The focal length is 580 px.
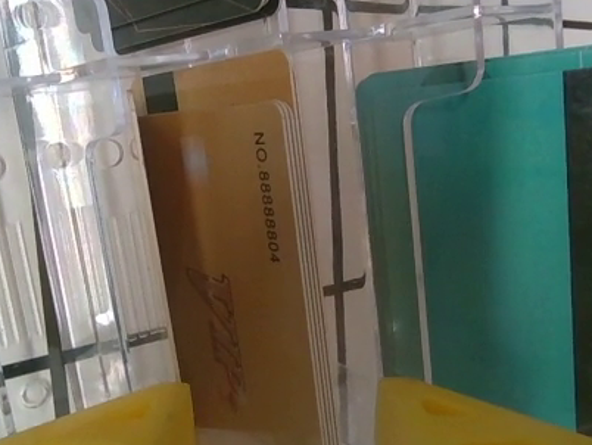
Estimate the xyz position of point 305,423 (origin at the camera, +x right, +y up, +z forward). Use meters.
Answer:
(0.002, -0.039, 0.115)

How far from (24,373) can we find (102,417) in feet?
0.293

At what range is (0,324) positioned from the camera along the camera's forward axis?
148 mm

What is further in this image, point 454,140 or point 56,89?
point 56,89

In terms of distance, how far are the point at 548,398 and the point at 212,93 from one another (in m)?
0.087

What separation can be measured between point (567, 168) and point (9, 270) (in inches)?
5.17

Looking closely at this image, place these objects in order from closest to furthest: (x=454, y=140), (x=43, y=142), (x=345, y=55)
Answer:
(x=454, y=140) → (x=43, y=142) → (x=345, y=55)

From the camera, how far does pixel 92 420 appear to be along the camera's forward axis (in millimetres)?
76

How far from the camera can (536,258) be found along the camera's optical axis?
0.358ft

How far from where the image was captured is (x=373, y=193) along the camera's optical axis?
0.394 ft

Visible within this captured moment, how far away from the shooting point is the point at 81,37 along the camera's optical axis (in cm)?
15.0

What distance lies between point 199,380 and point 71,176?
0.212ft

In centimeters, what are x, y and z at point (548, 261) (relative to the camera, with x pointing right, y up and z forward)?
(4.6, -0.7, 10.9)

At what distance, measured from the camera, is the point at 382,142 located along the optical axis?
116mm

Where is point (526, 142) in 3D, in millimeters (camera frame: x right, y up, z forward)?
(41, 14, 105)

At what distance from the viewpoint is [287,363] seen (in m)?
0.113

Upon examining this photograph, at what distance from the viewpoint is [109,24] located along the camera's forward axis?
11.7 centimetres

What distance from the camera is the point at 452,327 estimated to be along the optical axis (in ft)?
0.387

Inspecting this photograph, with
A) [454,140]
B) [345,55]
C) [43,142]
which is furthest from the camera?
[345,55]

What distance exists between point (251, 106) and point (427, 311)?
5.4cm

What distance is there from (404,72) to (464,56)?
0.460ft

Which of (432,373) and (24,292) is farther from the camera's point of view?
(24,292)

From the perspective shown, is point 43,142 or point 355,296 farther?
point 355,296
